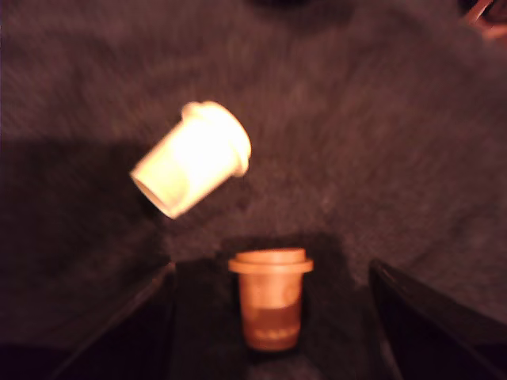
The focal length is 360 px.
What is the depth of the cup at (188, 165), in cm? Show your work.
True size: about 4.9 cm
Edge pixels: (152, 202), (235, 118)
Apparent size = sqrt((235 - 152)^2 + (202 - 118)^2) = 118 px
Depth = focal length * true size / apparent size = 360 * 4.9 / 118 = 14.9 cm
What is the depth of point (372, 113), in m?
0.208
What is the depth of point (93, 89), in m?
0.176
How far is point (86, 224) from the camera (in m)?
0.143
